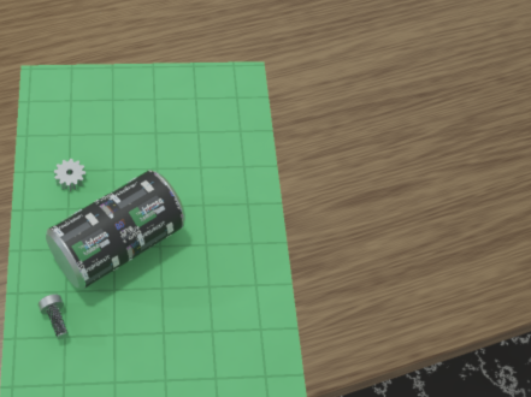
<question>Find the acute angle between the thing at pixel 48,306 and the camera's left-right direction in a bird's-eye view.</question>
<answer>64 degrees</answer>
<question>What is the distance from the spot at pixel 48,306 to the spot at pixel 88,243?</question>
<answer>7.2 centimetres</answer>
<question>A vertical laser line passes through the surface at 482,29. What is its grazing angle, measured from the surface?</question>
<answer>90 degrees</answer>
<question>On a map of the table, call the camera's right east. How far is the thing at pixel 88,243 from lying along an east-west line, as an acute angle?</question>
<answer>39 degrees</answer>
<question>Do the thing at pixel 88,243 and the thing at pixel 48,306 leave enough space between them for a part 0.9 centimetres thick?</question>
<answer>yes</answer>
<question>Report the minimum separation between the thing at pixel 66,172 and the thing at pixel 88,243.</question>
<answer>4.5 centimetres</answer>
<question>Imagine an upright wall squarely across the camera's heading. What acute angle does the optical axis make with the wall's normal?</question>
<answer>58 degrees</answer>
